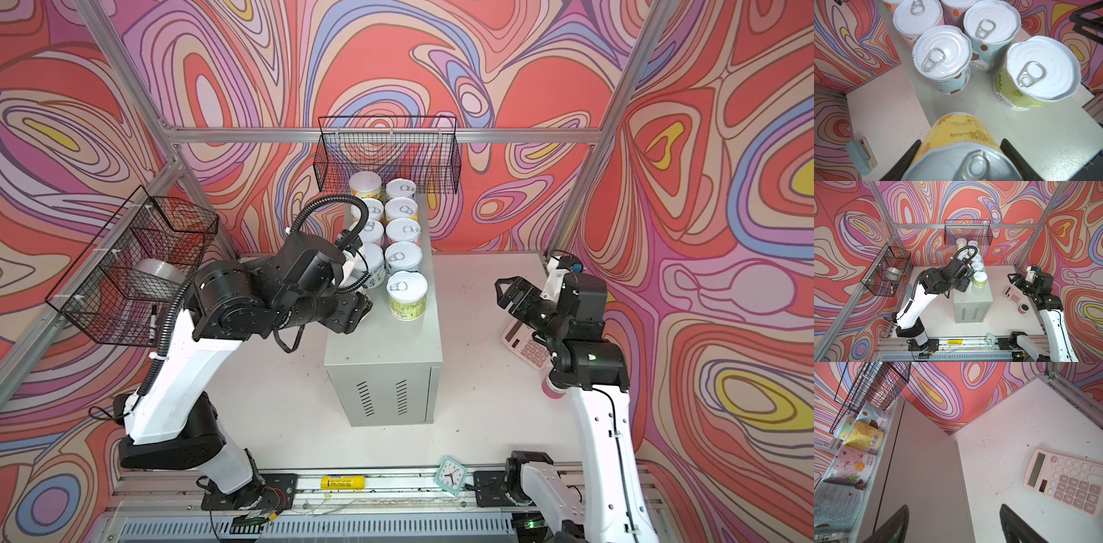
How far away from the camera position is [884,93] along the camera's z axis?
1.877 feet

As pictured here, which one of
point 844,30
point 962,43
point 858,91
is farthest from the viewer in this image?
point 858,91

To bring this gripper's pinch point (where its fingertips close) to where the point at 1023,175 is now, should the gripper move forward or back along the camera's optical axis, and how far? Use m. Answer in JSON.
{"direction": "back", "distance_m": 0.032}

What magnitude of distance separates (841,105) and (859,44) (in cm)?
38.3

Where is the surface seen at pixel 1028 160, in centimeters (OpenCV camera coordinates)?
(9.4, 9.1, 13.7)

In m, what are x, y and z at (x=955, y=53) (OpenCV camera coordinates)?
(-0.005, -0.042, 0.128)

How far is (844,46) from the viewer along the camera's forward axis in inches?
17.89

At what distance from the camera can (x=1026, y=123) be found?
15.2 cm

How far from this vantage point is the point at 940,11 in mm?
152

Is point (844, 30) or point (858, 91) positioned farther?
point (858, 91)

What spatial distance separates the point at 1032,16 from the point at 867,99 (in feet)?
3.555

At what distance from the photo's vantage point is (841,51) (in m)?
0.462

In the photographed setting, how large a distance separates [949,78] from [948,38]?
0.178 feet

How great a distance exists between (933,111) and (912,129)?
411 mm

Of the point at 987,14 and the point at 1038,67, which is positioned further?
the point at 987,14

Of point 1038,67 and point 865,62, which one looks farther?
point 865,62

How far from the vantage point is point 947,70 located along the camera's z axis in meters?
0.121

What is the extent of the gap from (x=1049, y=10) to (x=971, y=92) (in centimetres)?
70.4

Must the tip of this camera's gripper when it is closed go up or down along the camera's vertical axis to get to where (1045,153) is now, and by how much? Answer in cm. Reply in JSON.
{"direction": "down", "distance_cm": 3.2}

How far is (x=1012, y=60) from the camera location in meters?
0.117

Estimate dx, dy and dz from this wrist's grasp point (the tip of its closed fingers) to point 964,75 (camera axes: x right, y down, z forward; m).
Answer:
(0.008, -0.067, 0.042)

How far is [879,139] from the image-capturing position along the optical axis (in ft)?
1.627

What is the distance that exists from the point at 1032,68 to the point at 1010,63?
2.3cm

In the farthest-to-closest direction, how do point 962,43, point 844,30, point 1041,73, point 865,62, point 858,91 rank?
point 858,91, point 865,62, point 844,30, point 962,43, point 1041,73

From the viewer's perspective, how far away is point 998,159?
0.203ft

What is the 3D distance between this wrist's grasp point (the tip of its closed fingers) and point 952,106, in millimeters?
78

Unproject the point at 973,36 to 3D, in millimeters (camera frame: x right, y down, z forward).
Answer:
(18, -63, 130)
